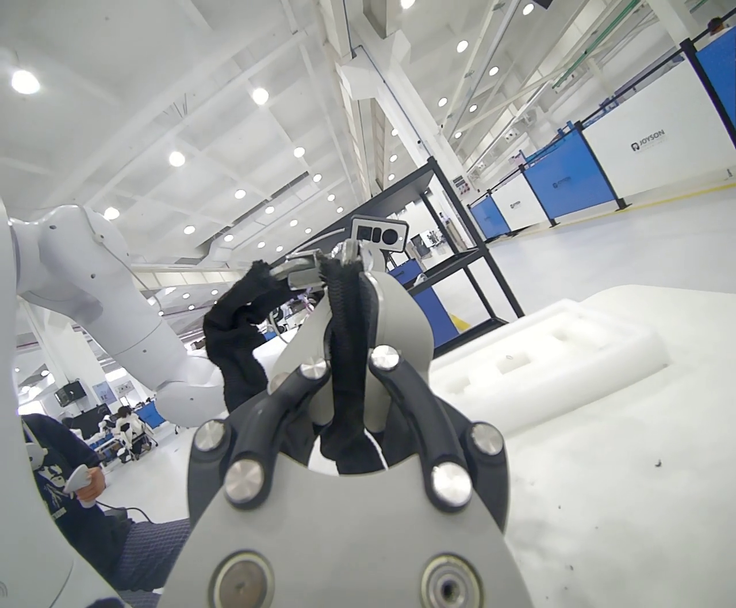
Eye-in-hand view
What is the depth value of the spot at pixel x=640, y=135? Approximately 2.256 m.
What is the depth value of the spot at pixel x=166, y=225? Approximately 5.789 m.
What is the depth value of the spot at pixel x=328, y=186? Approximately 6.792 m.
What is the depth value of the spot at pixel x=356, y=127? Approximately 5.248 m.
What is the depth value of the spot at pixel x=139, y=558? Approximately 0.645 m.
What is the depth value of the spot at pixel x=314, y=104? Approximately 5.059 m.
